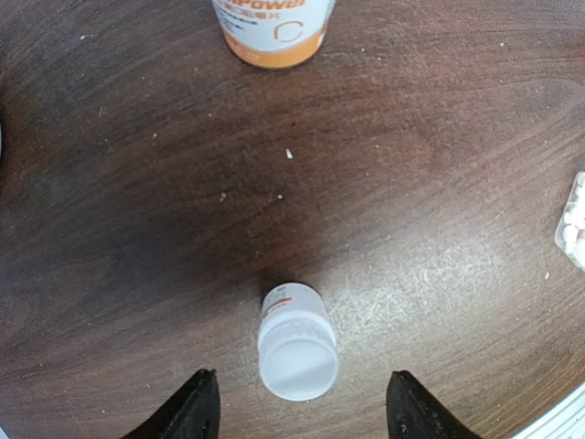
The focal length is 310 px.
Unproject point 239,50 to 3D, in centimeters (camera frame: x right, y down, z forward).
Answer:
(-2.9, -8.4, 12.7)

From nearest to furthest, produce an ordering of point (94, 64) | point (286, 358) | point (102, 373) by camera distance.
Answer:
point (286, 358) → point (94, 64) → point (102, 373)

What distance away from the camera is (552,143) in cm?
15.8

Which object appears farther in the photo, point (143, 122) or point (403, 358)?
point (403, 358)

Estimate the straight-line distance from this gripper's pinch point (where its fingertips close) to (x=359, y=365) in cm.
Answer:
8.5

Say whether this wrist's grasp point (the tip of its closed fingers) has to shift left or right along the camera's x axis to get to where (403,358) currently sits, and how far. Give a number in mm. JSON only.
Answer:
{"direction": "right", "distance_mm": 61}

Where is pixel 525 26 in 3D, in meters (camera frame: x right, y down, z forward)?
(0.160, -0.144, 0.146)

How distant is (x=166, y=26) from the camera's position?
13.6cm

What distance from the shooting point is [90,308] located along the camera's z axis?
15.3cm

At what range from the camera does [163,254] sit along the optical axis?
15.2 centimetres

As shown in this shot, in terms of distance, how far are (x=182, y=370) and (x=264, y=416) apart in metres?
0.059

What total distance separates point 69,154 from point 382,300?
0.654ft

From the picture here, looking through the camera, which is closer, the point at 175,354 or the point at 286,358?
the point at 286,358

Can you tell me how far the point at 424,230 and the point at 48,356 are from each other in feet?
0.861

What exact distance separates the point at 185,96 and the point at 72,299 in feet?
0.456

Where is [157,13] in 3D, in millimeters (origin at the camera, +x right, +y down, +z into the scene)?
(-82, -123, 134)

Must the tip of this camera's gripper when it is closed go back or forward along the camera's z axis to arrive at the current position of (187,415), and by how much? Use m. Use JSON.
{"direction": "back", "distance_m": 0.027}

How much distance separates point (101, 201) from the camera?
146 mm

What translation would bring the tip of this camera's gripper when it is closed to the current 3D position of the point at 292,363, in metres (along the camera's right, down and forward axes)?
(-0.004, -0.005, 0.009)

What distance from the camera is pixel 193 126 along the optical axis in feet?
0.475

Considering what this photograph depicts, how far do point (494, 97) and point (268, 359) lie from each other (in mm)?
189

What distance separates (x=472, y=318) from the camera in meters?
0.169

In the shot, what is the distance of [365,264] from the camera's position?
15.9 centimetres

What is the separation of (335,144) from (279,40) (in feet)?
0.196

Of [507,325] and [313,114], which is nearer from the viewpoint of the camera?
[313,114]

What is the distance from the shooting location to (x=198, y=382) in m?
0.083

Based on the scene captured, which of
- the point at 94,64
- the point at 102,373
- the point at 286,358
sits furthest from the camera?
the point at 102,373
